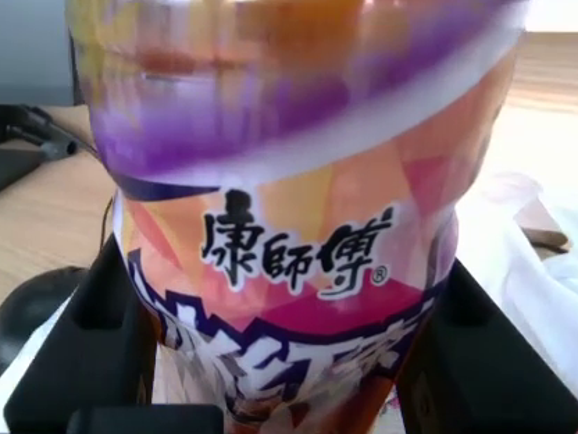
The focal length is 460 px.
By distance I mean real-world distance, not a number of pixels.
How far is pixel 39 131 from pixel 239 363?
1.800 feet

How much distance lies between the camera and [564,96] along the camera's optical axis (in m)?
0.367

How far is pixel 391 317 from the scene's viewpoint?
77 mm

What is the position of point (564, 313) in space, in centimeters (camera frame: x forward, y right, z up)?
(24.3, 13.4, -4.7)

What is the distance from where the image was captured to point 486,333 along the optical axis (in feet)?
0.275

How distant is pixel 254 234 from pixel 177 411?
2.7 centimetres

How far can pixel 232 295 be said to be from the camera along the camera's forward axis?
6.9 cm

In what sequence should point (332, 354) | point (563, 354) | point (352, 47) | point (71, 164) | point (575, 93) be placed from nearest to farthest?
point (352, 47) < point (332, 354) < point (563, 354) < point (575, 93) < point (71, 164)

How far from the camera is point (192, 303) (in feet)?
0.237

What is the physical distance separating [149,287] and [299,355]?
0.028 metres

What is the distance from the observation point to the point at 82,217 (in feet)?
1.293

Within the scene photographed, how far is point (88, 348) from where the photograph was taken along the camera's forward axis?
0.239 feet

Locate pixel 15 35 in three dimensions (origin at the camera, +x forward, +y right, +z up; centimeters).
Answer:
(33.9, -21.8, 14.5)

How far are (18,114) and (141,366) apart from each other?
0.570 meters

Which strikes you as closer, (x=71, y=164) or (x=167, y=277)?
(x=167, y=277)

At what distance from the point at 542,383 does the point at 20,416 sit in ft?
0.257

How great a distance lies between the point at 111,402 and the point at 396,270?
47 millimetres

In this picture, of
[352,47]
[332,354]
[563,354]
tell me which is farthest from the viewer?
[563,354]

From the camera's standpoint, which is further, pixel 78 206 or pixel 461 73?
pixel 78 206

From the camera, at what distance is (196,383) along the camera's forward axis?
0.085 meters

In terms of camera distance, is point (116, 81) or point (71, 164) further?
point (71, 164)

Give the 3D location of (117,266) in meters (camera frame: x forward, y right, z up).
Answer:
(0.091, -0.035, -0.010)

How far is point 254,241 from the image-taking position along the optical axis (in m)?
0.064
